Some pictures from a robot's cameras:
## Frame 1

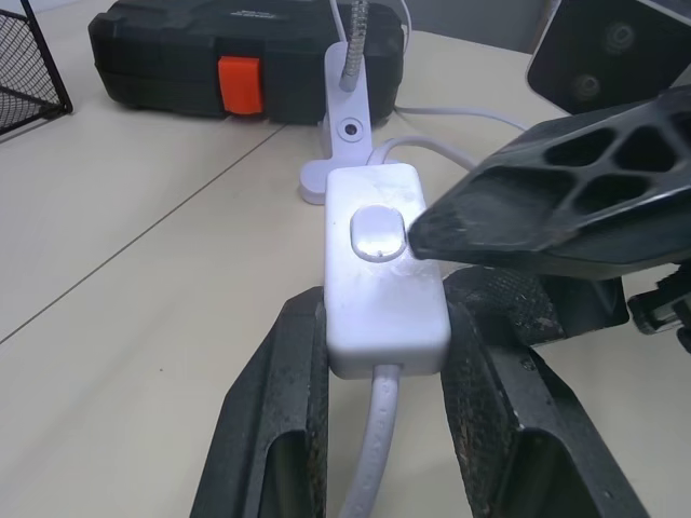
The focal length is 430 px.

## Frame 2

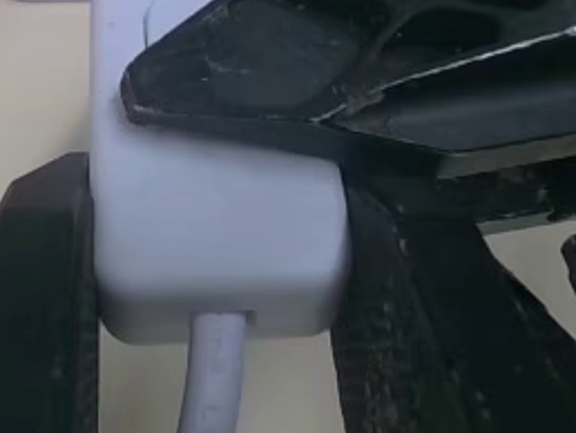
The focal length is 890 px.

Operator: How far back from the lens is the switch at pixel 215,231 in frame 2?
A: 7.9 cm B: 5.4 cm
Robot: A
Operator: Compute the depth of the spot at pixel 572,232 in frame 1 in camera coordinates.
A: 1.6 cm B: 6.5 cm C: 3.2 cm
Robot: B
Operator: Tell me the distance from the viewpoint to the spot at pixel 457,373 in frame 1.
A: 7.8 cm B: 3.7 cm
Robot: A
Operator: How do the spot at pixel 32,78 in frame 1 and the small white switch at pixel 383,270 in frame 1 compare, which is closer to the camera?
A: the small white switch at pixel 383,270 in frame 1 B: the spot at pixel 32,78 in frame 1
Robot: A
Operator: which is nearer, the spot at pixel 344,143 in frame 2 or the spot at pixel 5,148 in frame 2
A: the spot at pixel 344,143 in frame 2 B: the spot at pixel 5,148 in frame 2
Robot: A
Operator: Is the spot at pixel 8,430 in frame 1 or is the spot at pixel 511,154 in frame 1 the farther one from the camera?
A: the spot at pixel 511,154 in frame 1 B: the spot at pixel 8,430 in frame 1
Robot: B
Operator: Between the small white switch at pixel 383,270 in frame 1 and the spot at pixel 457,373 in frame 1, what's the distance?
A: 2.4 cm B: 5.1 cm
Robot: A
